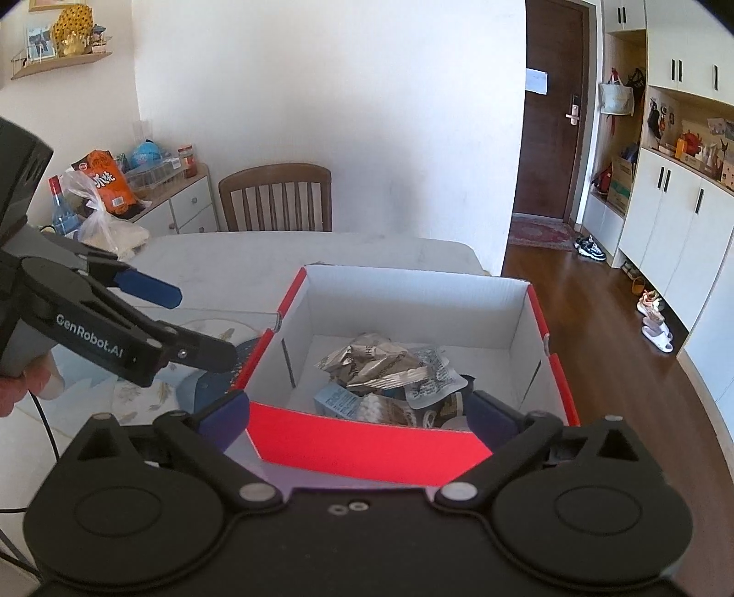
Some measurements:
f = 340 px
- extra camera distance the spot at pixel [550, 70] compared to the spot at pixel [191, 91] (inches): 30.0
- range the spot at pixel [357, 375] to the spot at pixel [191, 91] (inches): 52.8
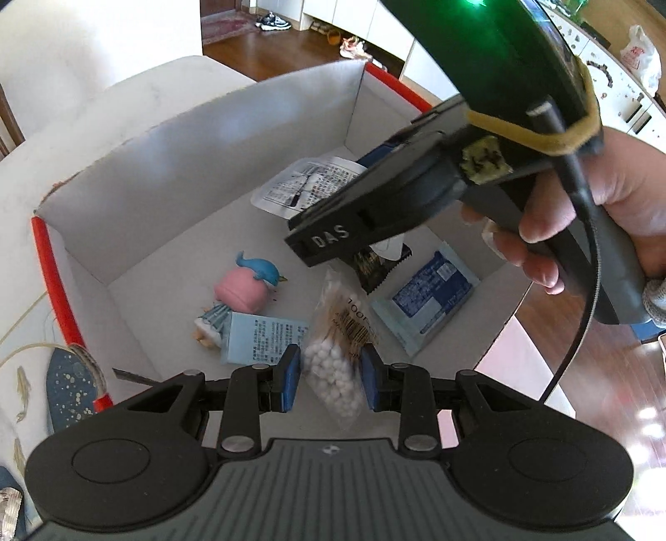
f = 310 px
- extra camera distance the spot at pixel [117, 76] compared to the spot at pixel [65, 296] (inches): 22.9
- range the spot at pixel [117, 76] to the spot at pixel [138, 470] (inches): 47.5
